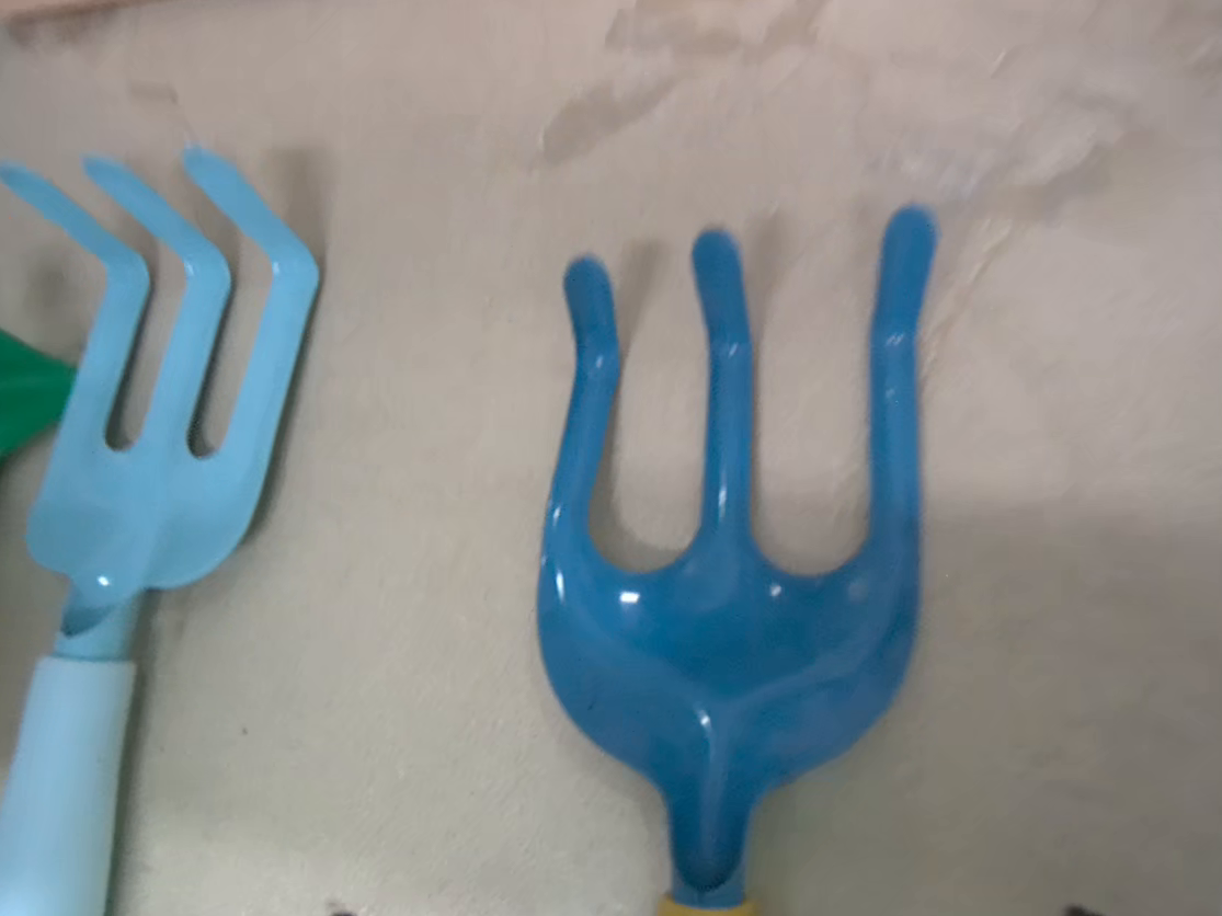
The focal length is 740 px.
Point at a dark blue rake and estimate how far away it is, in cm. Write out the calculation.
Location: (728, 632)
Edges: (560, 704), (879, 717)
Apparent span = √((879 - 560)² + (717 - 704)²) = 319 px
Physical span ≈ 6.0 cm
Depth = focal length × physical span / apparent span = 740 × 6.0 / 319 = 13.9 cm
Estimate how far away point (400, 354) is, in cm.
17.5
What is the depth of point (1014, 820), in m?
0.129
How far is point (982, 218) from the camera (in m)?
0.145
